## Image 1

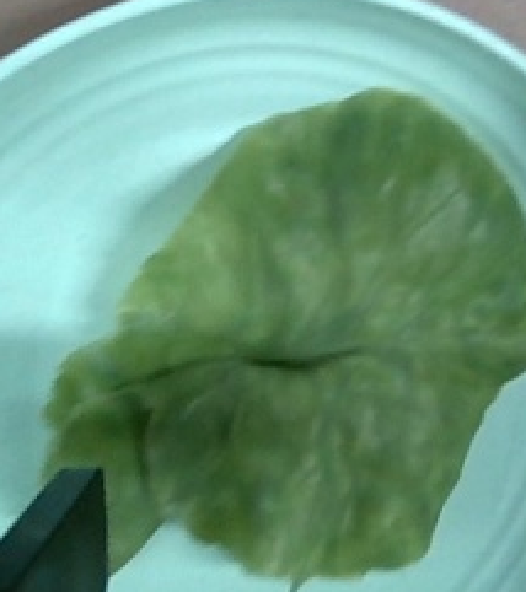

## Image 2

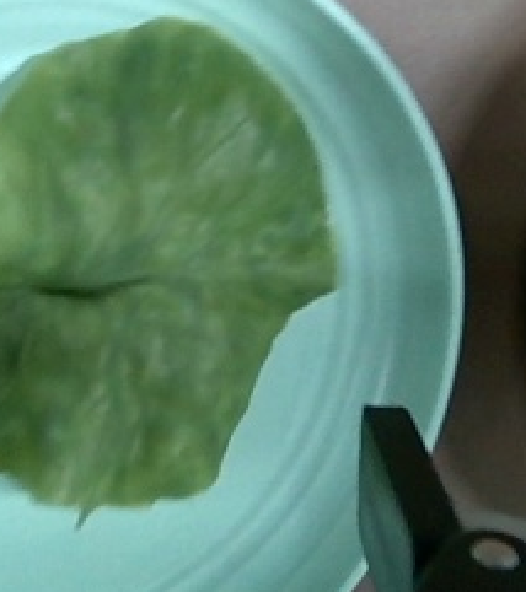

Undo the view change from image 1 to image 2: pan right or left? Left.
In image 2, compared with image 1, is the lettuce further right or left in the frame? Left.
